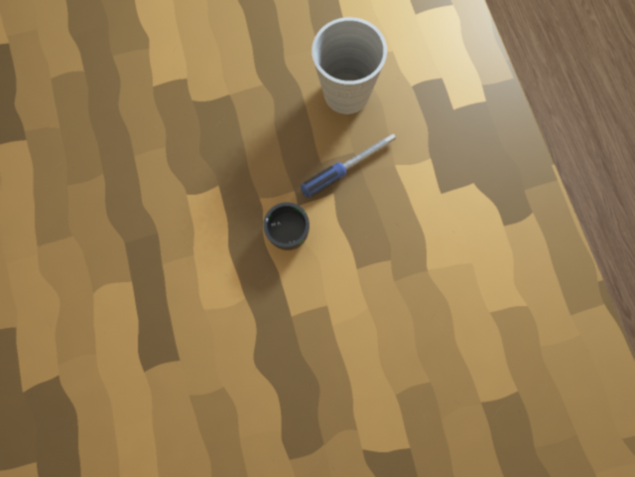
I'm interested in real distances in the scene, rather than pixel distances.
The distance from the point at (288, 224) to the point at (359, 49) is 18.3 centimetres.
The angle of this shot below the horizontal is 76 degrees.
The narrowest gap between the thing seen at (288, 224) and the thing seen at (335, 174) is 1.6 centimetres.
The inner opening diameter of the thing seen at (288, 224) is 3.7 centimetres.
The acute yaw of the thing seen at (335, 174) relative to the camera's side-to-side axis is 33 degrees.
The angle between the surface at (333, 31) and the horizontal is 82 degrees.
